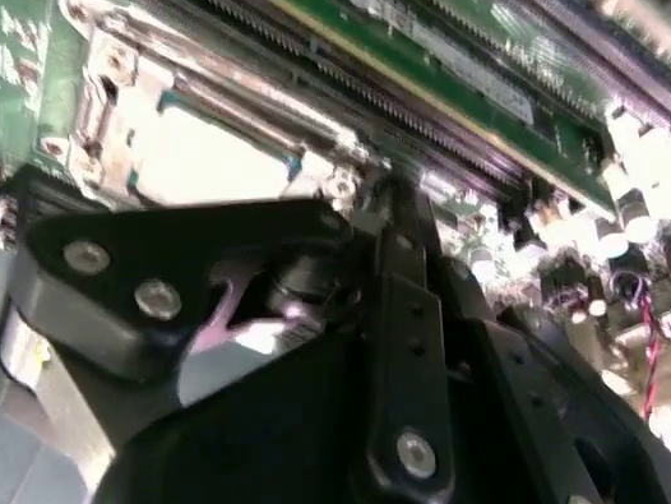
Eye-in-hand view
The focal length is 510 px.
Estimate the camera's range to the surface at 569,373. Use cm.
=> Depth: 10.2 centimetres.
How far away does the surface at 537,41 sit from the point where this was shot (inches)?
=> I'd say 4.5 inches.
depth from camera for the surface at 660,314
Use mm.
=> Close to 167 millimetres.
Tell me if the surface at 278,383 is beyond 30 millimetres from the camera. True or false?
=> true
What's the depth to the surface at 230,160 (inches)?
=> Maybe 5.9 inches.
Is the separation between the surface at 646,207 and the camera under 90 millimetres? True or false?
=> false
